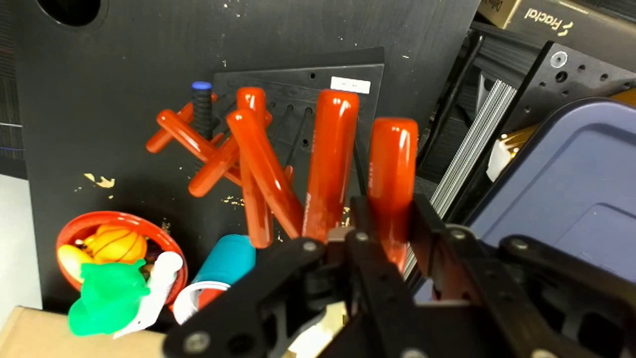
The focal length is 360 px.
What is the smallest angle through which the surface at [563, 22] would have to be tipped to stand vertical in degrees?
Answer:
Around 85°
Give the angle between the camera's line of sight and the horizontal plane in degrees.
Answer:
Around 61°
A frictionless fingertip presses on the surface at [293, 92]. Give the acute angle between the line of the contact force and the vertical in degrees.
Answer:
Around 8°
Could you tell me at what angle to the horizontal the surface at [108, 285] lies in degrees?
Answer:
Around 70°
